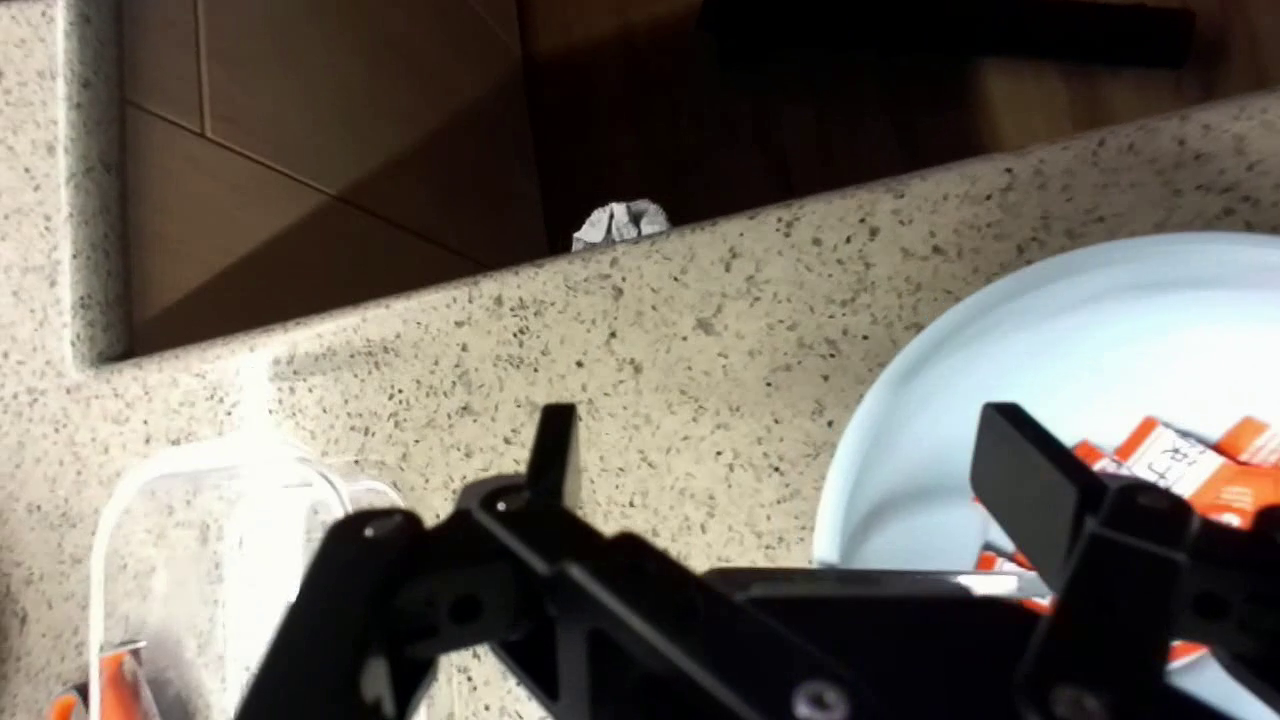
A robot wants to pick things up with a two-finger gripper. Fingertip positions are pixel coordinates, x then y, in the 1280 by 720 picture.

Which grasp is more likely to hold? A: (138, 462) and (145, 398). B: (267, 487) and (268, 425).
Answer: B

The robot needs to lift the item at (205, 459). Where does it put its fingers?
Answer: [[270, 488], [278, 428]]

